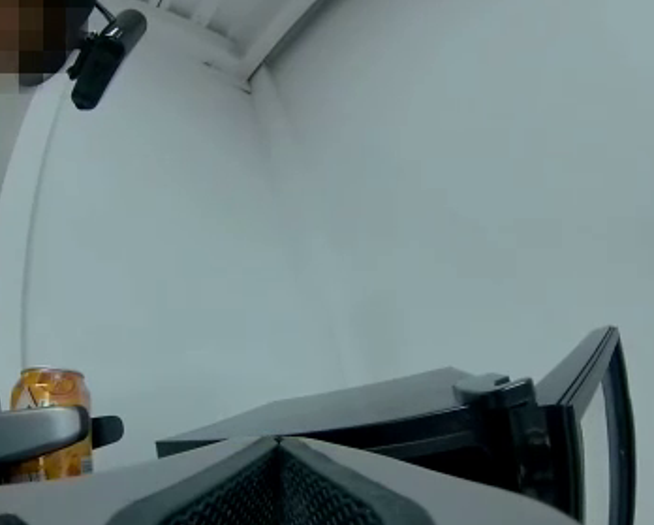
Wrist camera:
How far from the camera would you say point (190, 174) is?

0.991 meters, roughly.

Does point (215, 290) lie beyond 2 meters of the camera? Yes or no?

no

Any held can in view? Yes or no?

yes

